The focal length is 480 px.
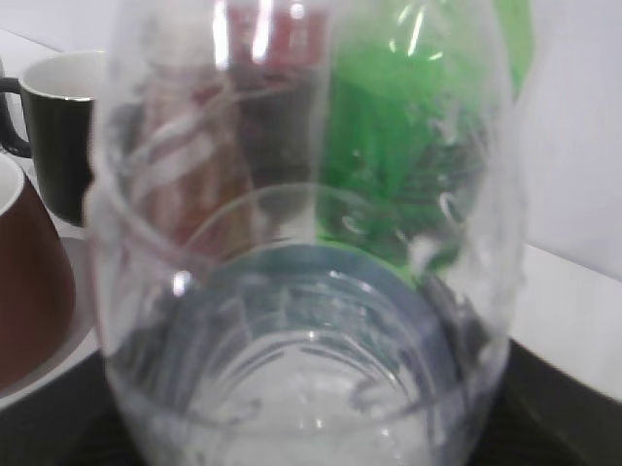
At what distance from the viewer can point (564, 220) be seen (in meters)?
0.314

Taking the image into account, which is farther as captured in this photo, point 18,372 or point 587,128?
point 587,128

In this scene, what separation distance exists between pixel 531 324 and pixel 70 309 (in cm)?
24.3

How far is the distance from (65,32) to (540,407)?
22.15 inches

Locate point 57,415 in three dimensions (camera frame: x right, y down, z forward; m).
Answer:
(-0.035, 0.028, 0.067)

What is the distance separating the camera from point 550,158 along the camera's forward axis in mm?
300

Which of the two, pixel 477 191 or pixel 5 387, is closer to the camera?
pixel 5 387

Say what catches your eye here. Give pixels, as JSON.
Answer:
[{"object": "cestbon", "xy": [403, 126]}]

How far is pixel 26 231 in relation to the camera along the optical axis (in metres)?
0.198

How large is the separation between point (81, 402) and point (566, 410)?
69 millimetres

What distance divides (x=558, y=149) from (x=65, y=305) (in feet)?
0.950

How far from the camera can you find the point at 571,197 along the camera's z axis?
0.305 metres

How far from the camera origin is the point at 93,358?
3.30 inches

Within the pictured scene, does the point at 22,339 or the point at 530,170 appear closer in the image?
the point at 22,339

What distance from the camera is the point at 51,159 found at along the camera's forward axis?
27.7cm

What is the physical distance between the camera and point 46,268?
0.212 meters

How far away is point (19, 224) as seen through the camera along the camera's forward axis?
0.634 ft

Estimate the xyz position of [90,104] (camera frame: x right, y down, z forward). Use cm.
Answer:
(-12.4, -6.2, 26.8)
